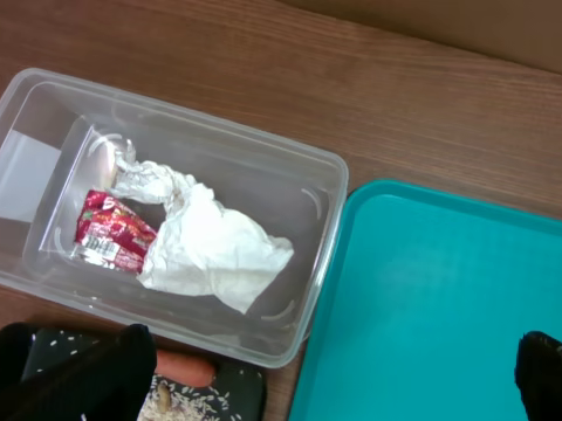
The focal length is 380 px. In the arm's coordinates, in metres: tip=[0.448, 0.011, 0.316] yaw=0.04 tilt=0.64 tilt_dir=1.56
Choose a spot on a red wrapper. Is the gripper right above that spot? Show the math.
Red wrapper: pixel (116, 235)
Going straight down, the gripper lands at: (325, 297)
Error right in the picture ≈ -0.212 m
Error up in the picture ≈ 0.061 m
Picture right, in the arm's axes = (cos(yaw), sin(yaw)) = (cos(0.04), sin(0.04)) = (0.999, 0.040)
Picture up, in the arm's axes = (-sin(yaw), cos(yaw)) = (-0.040, 0.999)
Move = error right × picture right + error up × picture up = -0.212 × (0.999, 0.040) + 0.061 × (-0.040, 0.999) = (-0.214, 0.052) m
Goal = tip + move = (0.448, 0.011) + (-0.214, 0.052) = (0.234, 0.063) m
Distance to move = √((-0.214)² + 0.052²) = 0.220 m
Lined up (within 0.02 m)? 0.220 ≥ 0.02, so no
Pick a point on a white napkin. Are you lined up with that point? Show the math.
White napkin: pixel (214, 256)
Going straight down, the gripper lands at: (325, 297)
Error right in the picture ≈ -0.110 m
Error up in the picture ≈ 0.039 m
Picture right, in the arm's axes = (cos(yaw), sin(yaw)) = (cos(0.04), sin(0.04)) = (0.999, 0.040)
Picture up, in the arm's axes = (-sin(yaw), cos(yaw)) = (-0.040, 0.999)
Move = error right × picture right + error up × picture up = -0.110 × (0.999, 0.040) + 0.039 × (-0.040, 0.999) = (-0.111, 0.035) m
Goal = tip + move = (0.448, 0.011) + (-0.111, 0.035) = (0.337, 0.046) m
Distance to move = √((-0.111)² + 0.035²) = 0.116 m
Lined up (within 0.02 m)? 0.116 ≥ 0.02, so no
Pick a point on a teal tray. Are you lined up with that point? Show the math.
Teal tray: pixel (461, 273)
Going straight down, the gripper lands at: (325, 297)
Error right in the picture ≈ 0.148 m
Error up in the picture ≈ 0.025 m
Picture right, in the arm's axes = (cos(yaw), sin(yaw)) = (cos(0.04), sin(0.04)) = (0.999, 0.040)
Picture up, in the arm's axes = (-sin(yaw), cos(yaw)) = (-0.040, 0.999)
Move = error right × picture right + error up × picture up = 0.148 × (0.999, 0.040) + 0.025 × (-0.040, 0.999) = (0.147, 0.031) m
Goal = tip + move = (0.448, 0.011) + (0.147, 0.031) = (0.595, 0.042) m
Distance to move = √(0.147² + 0.031²) = 0.150 m
Lined up (within 0.02 m)? 0.150 ≥ 0.02, so no
